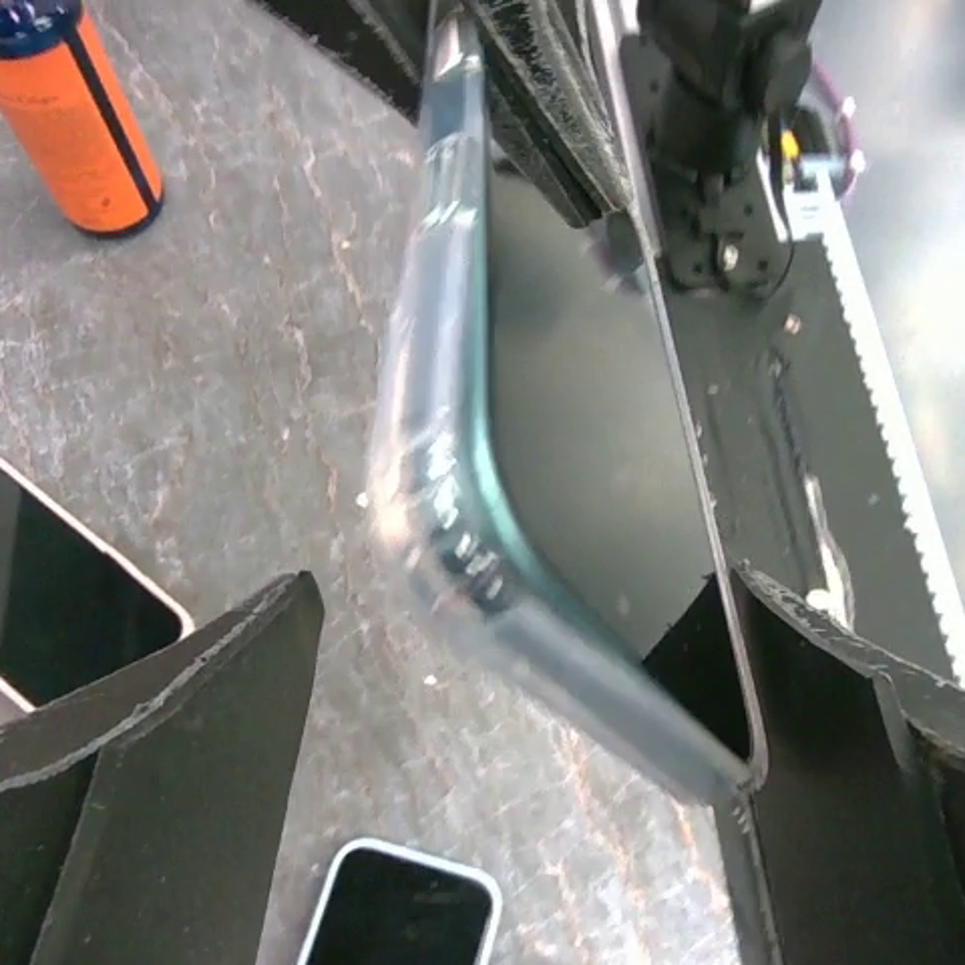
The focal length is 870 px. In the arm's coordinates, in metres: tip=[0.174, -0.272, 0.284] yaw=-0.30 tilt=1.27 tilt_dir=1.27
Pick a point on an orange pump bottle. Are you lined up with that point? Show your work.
Orange pump bottle: at (31, 41)
Going straight down, the gripper lands at: (522, 593)
Error right in the image ≈ -0.212 m
Error up in the image ≈ 0.281 m
Image right, in the arm's axes = (cos(yaw), sin(yaw)) = (cos(-0.30), sin(-0.30)) = (0.955, -0.296)
Image up, in the arm's axes = (-sin(yaw), cos(yaw)) = (0.296, 0.955)
Move = error right · image right + error up · image up = -0.212 · (0.955, -0.296) + 0.281 · (0.296, 0.955) = (-0.119, 0.331) m
New position = tip + move = (0.174, -0.272) + (-0.119, 0.331) = (0.055, 0.059) m
Distance to move = √((-0.119)² + 0.331²) = 0.352 m
Lined up (within 0.02 m)? 0.352 ≥ 0.02, so no
